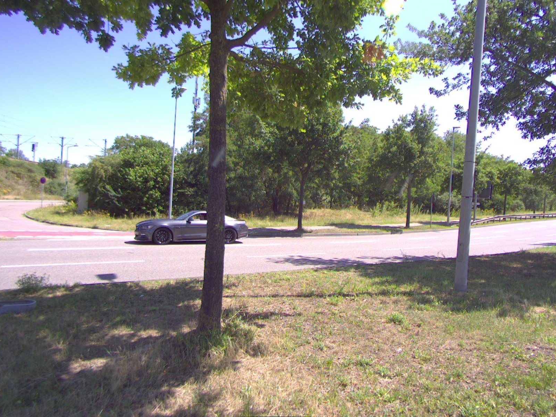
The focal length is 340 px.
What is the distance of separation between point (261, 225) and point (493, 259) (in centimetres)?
1558

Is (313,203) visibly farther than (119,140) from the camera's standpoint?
No

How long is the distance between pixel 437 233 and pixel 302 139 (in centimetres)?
1067

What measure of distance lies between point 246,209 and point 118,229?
12.4m

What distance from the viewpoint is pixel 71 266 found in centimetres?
785

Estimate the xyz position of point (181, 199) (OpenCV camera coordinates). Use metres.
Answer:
(-7.81, -0.72, 27.60)

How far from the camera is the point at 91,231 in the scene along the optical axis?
698 inches

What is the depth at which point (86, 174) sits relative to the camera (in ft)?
91.8

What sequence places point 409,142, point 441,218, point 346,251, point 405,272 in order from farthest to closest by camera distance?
point 441,218 → point 409,142 → point 346,251 → point 405,272

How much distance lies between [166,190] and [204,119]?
82.6 feet

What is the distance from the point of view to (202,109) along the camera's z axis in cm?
343

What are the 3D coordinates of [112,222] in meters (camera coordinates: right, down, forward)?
(-10.58, 0.85, 21.89)

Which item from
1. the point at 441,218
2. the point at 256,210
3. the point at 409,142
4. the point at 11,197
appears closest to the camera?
the point at 409,142

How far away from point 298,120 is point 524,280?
5959 mm

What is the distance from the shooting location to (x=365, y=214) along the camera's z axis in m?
37.0

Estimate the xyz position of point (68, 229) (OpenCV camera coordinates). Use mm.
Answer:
(-10826, 1070, 17693)

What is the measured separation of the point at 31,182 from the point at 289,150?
170 feet

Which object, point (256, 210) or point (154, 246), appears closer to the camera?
point (154, 246)

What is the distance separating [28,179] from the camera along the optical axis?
53.1m

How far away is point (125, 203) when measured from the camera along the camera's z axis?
2585 centimetres

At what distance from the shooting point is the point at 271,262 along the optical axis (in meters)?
9.12

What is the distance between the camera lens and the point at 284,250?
39.3 ft
